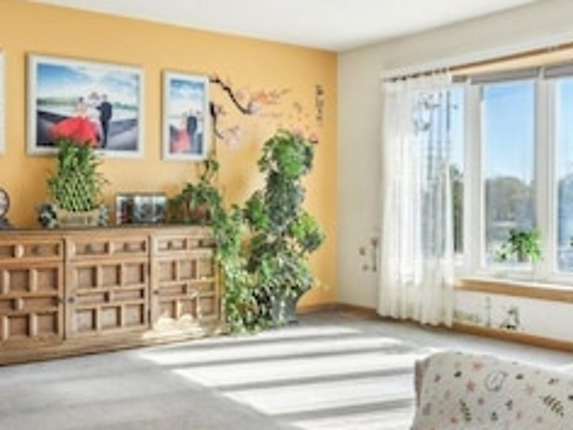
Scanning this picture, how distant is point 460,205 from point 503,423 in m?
4.12

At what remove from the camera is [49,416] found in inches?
147

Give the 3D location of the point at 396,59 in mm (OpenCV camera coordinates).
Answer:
(995, -1384, 6358)

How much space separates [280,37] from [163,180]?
1.64 m

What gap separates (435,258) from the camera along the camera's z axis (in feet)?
19.4

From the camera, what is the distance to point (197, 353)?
5.12 meters

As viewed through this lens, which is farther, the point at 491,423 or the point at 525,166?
the point at 525,166

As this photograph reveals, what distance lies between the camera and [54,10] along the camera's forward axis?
17.8 ft

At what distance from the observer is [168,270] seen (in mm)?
5514

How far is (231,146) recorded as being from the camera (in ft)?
20.7

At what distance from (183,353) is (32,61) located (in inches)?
91.8

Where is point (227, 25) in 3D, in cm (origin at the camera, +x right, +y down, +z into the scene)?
(-47, -156, 597)

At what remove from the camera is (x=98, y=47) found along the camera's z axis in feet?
18.4

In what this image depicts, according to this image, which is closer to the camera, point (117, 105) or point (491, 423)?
point (491, 423)

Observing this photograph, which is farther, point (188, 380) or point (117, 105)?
point (117, 105)

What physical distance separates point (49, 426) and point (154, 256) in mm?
1995

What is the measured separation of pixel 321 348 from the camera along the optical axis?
5.17 metres

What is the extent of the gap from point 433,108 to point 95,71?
8.80 ft

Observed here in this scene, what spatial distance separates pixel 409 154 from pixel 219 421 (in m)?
3.26

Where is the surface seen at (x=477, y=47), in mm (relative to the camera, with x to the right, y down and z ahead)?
(1515, -1325, 5601)

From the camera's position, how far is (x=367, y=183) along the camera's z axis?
667 centimetres

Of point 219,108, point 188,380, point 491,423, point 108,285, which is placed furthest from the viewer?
point 219,108

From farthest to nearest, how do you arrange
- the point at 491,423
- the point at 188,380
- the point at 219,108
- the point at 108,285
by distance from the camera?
1. the point at 219,108
2. the point at 108,285
3. the point at 188,380
4. the point at 491,423
